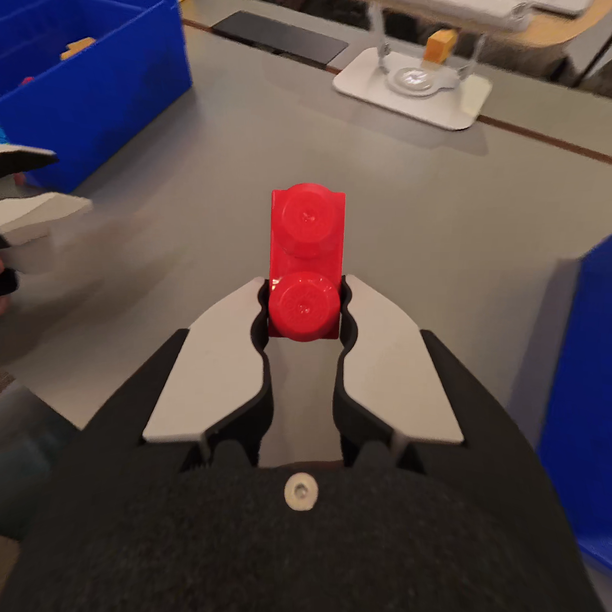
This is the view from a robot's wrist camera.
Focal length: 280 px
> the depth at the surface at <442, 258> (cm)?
Roughly 30.0 cm from the viewpoint.
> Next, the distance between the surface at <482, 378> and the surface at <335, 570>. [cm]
Close to 25.4 cm.
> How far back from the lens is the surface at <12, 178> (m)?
Looks like 0.215 m.
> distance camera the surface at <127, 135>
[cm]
Looks like 36.3 cm.
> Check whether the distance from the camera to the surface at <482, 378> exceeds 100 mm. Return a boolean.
True
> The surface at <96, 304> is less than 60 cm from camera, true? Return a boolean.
True
